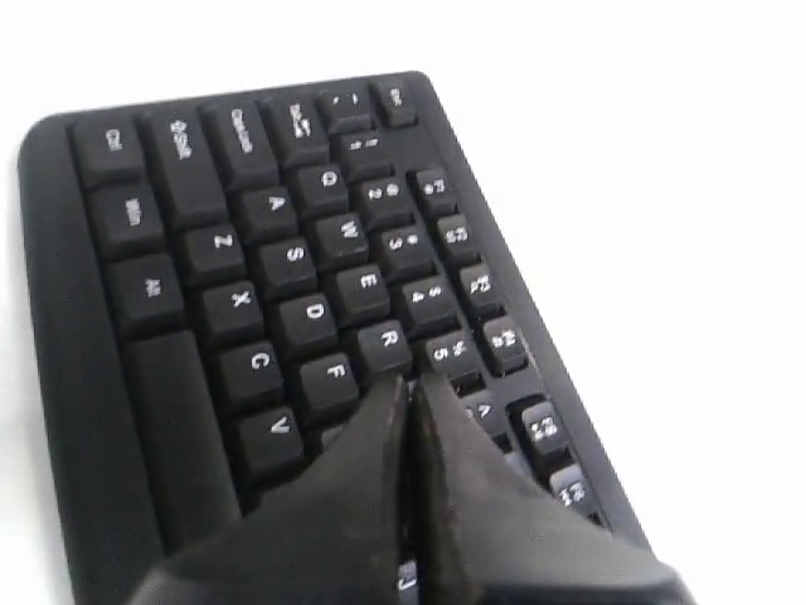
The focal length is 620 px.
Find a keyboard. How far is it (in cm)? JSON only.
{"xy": [244, 255], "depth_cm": 18.6}
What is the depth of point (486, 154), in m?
0.256
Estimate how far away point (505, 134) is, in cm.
26.4
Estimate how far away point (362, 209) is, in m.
0.202
